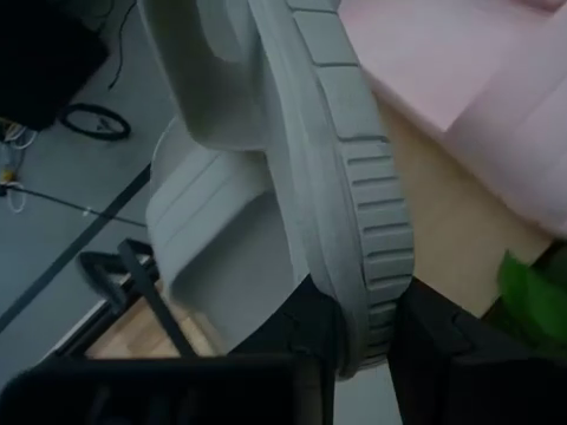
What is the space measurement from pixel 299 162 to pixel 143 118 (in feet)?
6.47

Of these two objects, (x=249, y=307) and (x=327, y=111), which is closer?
(x=327, y=111)

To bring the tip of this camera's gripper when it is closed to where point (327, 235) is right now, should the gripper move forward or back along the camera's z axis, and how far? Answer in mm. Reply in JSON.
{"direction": "back", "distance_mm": 26}

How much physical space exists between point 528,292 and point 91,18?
271.6cm

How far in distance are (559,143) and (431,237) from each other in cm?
8.7

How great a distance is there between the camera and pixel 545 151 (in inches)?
6.28

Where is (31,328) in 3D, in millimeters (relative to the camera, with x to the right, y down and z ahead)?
(-1130, 525, 1826)

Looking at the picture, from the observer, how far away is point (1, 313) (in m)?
1.94

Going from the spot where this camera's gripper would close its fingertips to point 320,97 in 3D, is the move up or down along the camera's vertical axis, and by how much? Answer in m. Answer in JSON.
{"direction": "up", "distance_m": 0.047}

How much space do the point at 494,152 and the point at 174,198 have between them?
0.611 ft

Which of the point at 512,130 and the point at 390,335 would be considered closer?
the point at 390,335

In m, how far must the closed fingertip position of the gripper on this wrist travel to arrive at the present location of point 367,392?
0.11

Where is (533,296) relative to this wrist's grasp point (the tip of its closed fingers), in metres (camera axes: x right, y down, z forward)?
(0.097, 0.020, 0.060)

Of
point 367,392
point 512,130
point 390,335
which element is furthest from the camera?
point 367,392

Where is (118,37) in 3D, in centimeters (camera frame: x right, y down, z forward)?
(-88.3, -94.7, 215.9)

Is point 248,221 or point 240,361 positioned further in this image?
point 248,221

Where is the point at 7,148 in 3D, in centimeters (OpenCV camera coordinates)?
(-153.3, -35.9, 228.8)

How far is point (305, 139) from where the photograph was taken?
0.09m

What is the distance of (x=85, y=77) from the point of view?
7.016ft

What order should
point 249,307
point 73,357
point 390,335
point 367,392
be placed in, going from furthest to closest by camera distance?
point 73,357, point 249,307, point 367,392, point 390,335

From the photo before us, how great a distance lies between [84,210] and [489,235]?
78.28 inches

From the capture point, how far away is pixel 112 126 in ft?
6.22

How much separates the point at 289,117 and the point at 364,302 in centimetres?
4.5

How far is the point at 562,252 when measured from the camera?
0.573 feet

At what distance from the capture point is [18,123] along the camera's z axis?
2057mm

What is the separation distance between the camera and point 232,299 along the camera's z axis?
230mm

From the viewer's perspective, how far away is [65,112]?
5.962 ft
